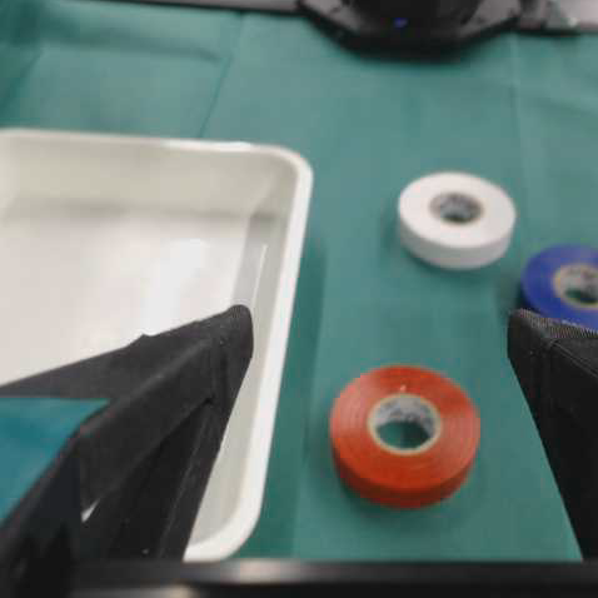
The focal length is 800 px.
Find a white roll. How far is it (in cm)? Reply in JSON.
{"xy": [457, 215], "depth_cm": 52.7}
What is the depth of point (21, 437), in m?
0.095
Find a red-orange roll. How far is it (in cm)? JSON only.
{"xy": [403, 478], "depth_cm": 37.3}
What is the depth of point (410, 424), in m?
0.419
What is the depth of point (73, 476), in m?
0.095
